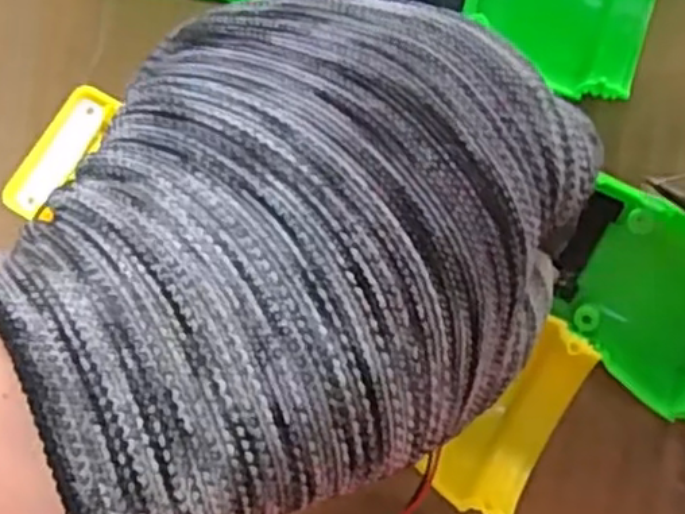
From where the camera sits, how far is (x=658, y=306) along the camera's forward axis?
23.4 centimetres

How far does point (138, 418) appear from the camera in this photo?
12.9 cm

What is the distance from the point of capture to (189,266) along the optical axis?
5.30 inches

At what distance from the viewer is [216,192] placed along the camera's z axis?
0.459ft

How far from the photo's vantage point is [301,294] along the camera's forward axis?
132 millimetres

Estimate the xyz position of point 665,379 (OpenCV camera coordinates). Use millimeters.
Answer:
(85, 32, 229)

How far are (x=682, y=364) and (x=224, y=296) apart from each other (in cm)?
14.8

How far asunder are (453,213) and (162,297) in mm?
47

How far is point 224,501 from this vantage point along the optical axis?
13.3 centimetres

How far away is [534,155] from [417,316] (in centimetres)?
3.4

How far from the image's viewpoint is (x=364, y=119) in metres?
0.14

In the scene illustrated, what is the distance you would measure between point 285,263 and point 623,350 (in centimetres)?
13.0

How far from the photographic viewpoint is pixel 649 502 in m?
0.24

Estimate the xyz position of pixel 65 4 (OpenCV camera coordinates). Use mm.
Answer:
(-87, -79, 270)

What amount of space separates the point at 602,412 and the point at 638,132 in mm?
78

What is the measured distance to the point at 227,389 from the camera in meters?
0.13

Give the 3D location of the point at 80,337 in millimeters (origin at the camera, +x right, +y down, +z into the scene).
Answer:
(-41, 13, 133)

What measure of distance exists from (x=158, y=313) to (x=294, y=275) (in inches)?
0.86
